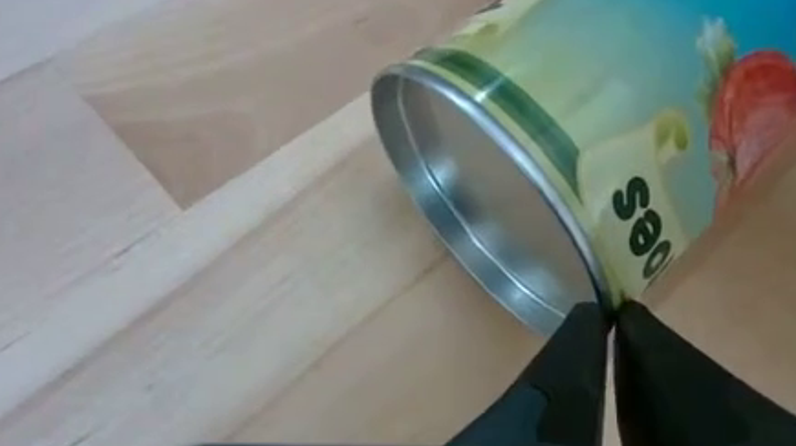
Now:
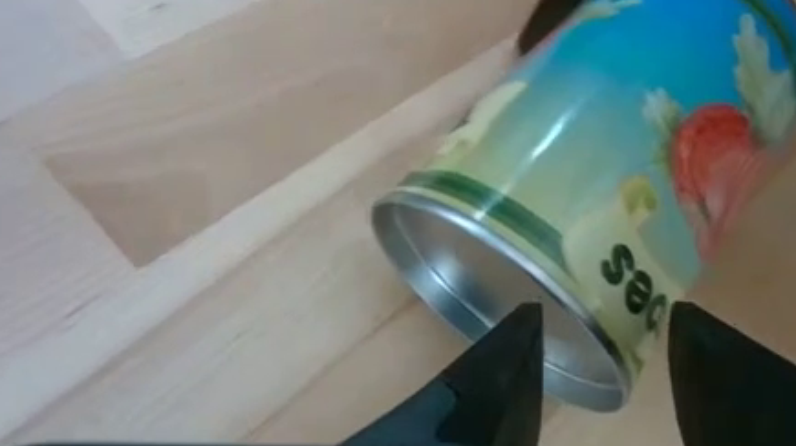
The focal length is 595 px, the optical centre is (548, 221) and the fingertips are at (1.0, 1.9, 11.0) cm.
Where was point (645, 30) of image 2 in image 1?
out of view
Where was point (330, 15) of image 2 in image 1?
out of view
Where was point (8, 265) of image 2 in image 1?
[57, 205]
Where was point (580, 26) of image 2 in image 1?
out of view
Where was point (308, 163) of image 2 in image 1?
[349, 102]
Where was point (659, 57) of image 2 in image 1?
out of view
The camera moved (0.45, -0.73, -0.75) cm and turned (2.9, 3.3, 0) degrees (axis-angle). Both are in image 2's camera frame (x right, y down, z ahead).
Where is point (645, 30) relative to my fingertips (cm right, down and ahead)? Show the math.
Same point in image 1: out of view, so can't triangulate
Depth ≈ 13.2 cm
Right of the camera = (x − centre x) × depth ÷ focal length = (645 − 548) × 13.2 ÷ 595 = 2.2 cm
Down from the camera = (y − centre y) × depth ÷ focal length = (30 − 221) × 13.2 ÷ 595 = -4.2 cm
Offset = (right, down, depth) − fingertips = (2.2, -4.2, 13.2) − (1.0, 1.9, 11.0) = (1.2, -6.1, 2.2) cm
Would closing now pinch that exact spot? no
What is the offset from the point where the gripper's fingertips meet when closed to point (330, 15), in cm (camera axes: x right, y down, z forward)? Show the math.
Same point in image 1: out of view, so can't triangulate
Depth ≈ 17.6 cm
Right of the camera = (x − centre x) × depth ÷ focal length = (330 − 548) × 17.6 ÷ 595 = -6.4 cm
Down from the camera = (y − centre y) × depth ÷ focal length = (15 − 221) × 17.6 ÷ 595 = -6.1 cm
Offset = (right, down, depth) − fingertips = (-6.4, -6.1, 17.6) − (1.0, 1.9, 11.0) = (-7.4, -8.0, 6.6) cm
Would closing now pinch that exact spot? no
